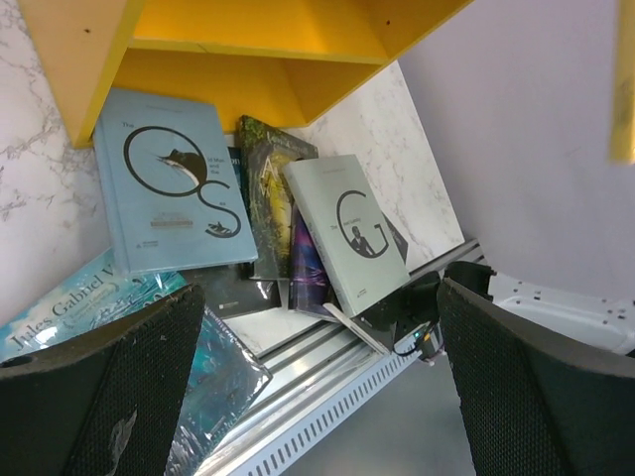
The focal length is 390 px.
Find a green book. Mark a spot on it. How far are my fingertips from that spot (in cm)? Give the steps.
Where the fingertips would meet: pixel (318, 288), depth ≈ 14.9 cm
Green book: pixel (364, 267), depth ≈ 53.7 cm
Forward = object depth − fingertip depth = 53.7 − 14.9 = 38.8 cm
Right of the fingertips ≈ 5.9 cm
Down from the fingertips ≈ 2.0 cm
Distance = √(forward² + right² + down²) = √(38.8² + 5.9² + 2.0²) = 39.3 cm
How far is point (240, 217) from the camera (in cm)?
45.6
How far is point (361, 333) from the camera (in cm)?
54.4
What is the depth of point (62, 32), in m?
0.336
